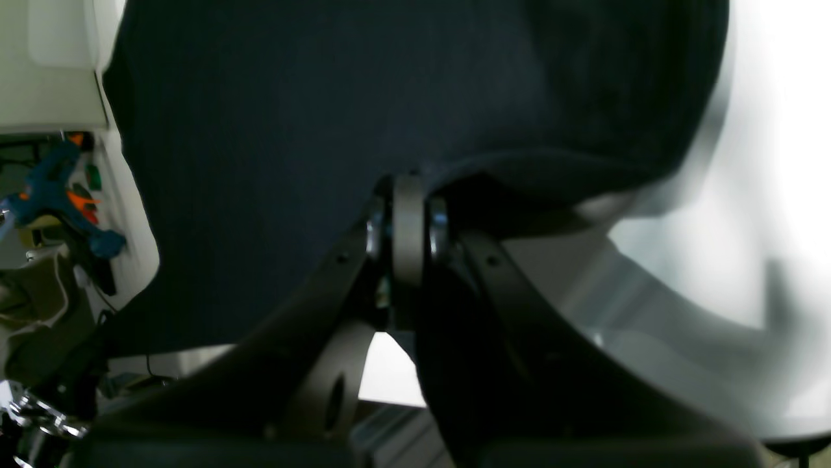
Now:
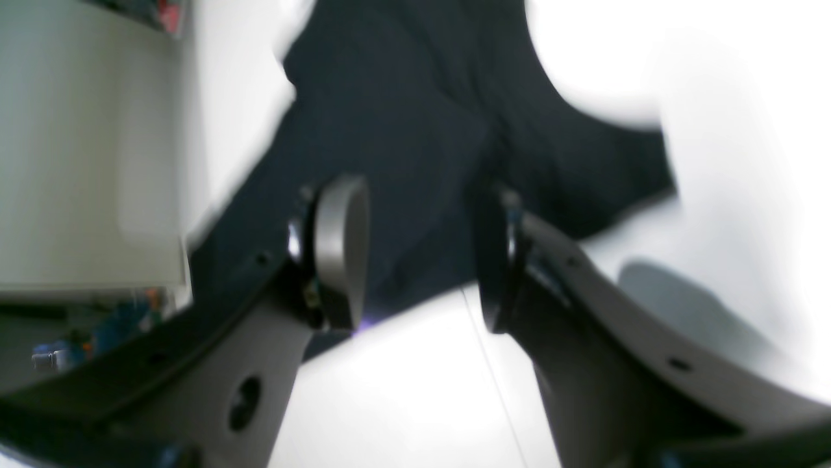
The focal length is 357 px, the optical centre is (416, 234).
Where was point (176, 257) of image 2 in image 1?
[95, 93]
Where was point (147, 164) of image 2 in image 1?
out of view
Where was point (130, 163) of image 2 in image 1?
out of view
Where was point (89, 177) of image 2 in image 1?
out of view
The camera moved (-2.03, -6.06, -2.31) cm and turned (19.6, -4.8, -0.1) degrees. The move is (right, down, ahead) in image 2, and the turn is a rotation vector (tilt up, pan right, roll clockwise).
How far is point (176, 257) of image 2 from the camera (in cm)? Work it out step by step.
Same point in image 1: (95, 93)
Lens distortion: small
Without the rotation = (95, 93) rotated by (-19.6, 4.8, 0.1) degrees = (164, 226)
Shift in y = 226 − 257 = -31 px
Pixels from centre = 226 − 234 = -8 px
Depth = (focal length × move down − pixels from centre × move ahead) ÷ shift = (357 × (-6.06) − (-8) × (-2.31)) ÷ (-31) = (-2163.42 − 18.48) ÷ (-31) = -2181.9 ÷ (-31) = 70.4 cm
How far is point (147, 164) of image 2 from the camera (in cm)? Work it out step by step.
Same point in image 1: out of view, so can't triangulate
Estimated depth ≈ 71.8 cm
